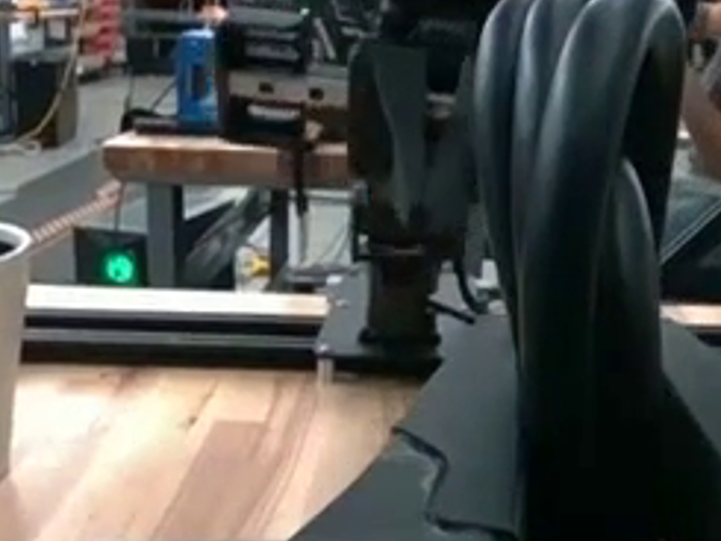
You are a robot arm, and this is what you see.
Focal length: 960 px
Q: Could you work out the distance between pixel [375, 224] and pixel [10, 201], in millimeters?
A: 4440 millimeters.
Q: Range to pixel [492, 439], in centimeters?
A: 7.6 centimeters.
